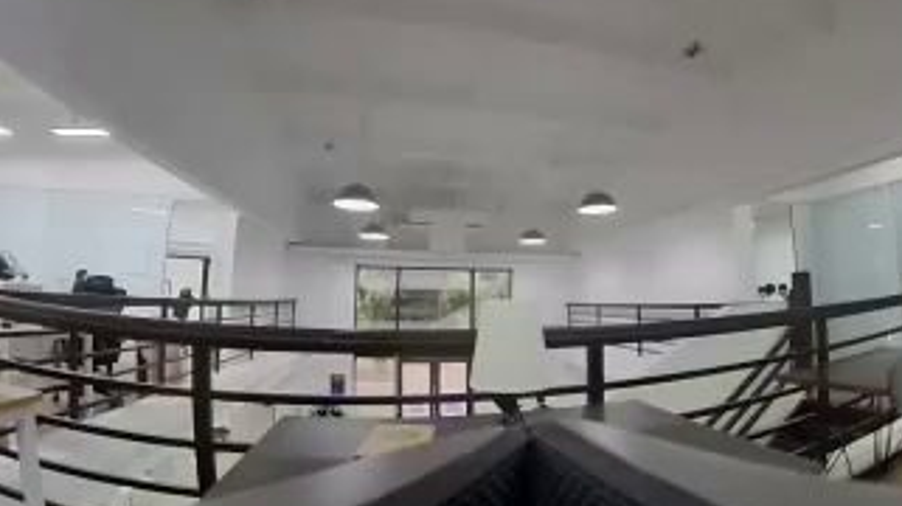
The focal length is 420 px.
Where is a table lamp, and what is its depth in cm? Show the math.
Pixel: (512, 349)
Opposite edges: (473, 361), (543, 361)
Size in pixels = 543 - 473 = 70 px
True size ≈ 13.3 cm
Depth = focal length * true size / size in pixels = 420 * 13.3 / 70 = 79.8 cm
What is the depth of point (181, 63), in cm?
262.1
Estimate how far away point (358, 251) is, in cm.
592.0
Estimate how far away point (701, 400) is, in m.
3.411
